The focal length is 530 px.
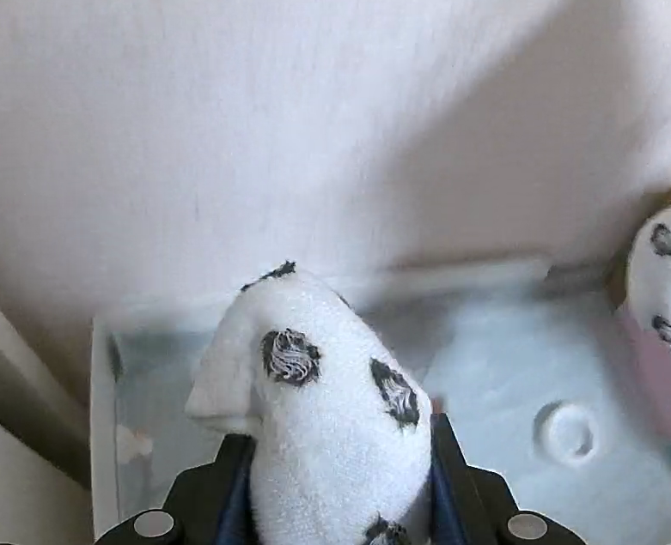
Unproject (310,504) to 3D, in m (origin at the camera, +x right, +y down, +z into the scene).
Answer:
(-0.005, 0.042, 0.090)

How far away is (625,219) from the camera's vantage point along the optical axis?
323 millimetres

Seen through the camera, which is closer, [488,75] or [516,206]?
[488,75]

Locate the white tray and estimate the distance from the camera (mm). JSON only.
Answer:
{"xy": [101, 421], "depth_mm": 283}

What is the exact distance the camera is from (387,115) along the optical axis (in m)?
0.239

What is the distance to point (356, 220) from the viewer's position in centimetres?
29.3

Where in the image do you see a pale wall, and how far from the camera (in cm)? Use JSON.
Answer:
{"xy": [256, 27], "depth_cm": 19.3}

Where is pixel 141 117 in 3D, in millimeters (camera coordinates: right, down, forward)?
(-84, -69, 214)

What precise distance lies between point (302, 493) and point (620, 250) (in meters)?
0.343

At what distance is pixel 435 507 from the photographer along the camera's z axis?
0.304ft

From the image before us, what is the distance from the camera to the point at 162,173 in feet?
0.793

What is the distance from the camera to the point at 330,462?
0.305ft

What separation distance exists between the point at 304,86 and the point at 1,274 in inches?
7.71

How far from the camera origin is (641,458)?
29.5 cm

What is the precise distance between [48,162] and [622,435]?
1.225ft

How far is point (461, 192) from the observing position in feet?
0.941

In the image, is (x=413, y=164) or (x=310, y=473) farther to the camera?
(x=413, y=164)

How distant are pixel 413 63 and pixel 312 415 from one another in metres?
0.174

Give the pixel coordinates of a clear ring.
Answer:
[570,434]

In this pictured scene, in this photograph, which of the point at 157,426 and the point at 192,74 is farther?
the point at 157,426
